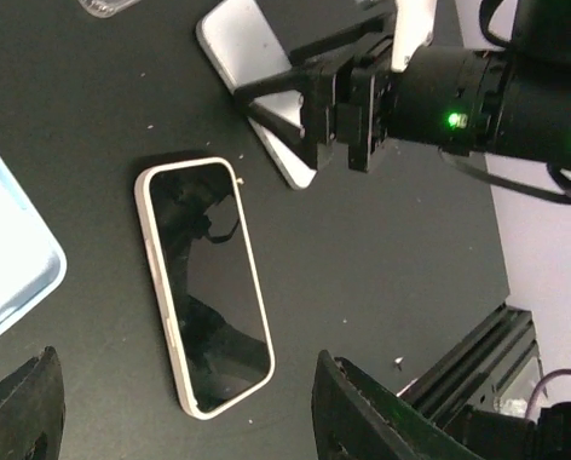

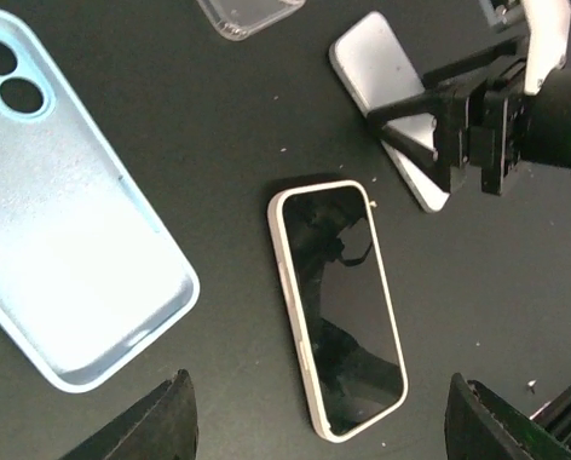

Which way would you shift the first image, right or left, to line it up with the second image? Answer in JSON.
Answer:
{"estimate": "right"}
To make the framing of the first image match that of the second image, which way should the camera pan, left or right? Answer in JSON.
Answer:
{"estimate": "left"}
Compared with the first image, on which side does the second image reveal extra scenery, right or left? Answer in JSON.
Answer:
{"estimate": "left"}
